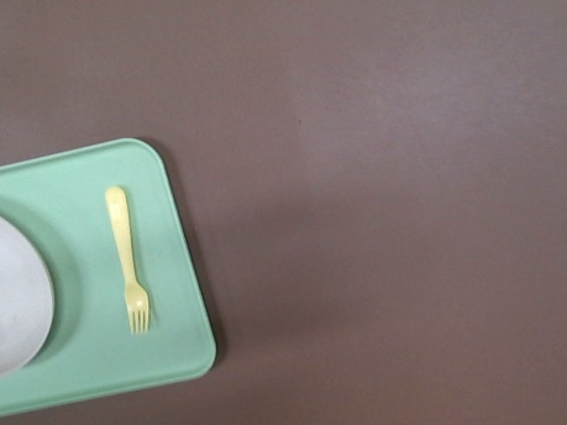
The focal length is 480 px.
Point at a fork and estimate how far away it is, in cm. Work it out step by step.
Position in the image: (136, 294)
Opposite edges: (115, 187), (143, 333)
Span in pixels = √((143 - 115)² + (333 - 187)²) = 149 px
Real span ≈ 16.0 cm
Depth = focal length × real span / span in pixels = 480 × 16.0 / 149 = 51.5 cm
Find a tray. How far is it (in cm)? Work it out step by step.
Position in the image: (51, 195)
Opposite edges: (38, 159), (86, 398)
Span in pixels = √((86 - 38)² + (398 - 159)²) = 244 px
Real span ≈ 27.0 cm
Depth = focal length × real span / span in pixels = 480 × 27.0 / 244 = 53.1 cm
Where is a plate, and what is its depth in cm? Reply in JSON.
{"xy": [1, 284], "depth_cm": 51.5}
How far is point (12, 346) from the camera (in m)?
0.531
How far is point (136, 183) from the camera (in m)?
0.492
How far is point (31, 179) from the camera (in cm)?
49.2
